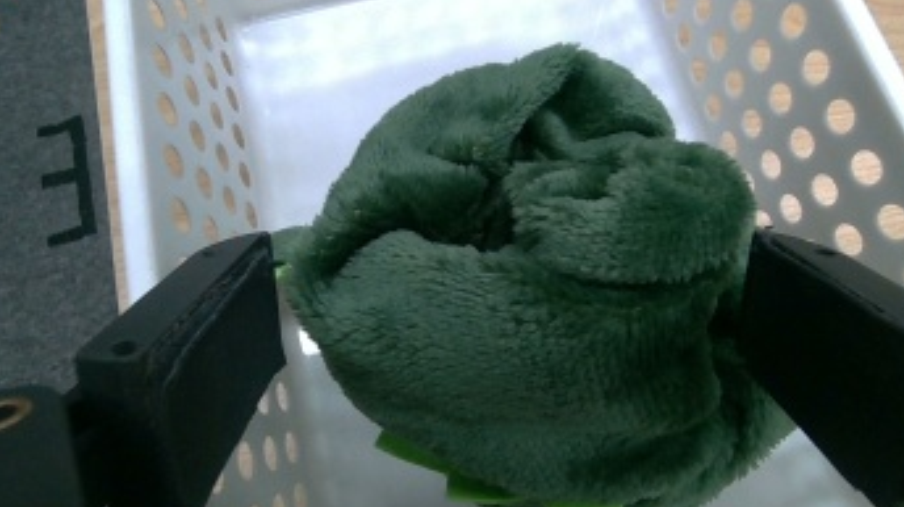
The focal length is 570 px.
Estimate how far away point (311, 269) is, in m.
0.086
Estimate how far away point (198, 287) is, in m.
0.078
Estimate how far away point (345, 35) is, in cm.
21.3
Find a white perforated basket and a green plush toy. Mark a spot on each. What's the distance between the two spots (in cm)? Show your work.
White perforated basket: pixel (287, 17), depth ≈ 21.4 cm
Green plush toy: pixel (513, 277), depth ≈ 9.2 cm
Offset across the image ≈ 11.3 cm
Depth offset = 21.4 - 9.2 = 12.2 cm
Straight-line distance = √(offset across the image² + depth offset²) = √(11.3² + 12.2²) = 16.6 cm
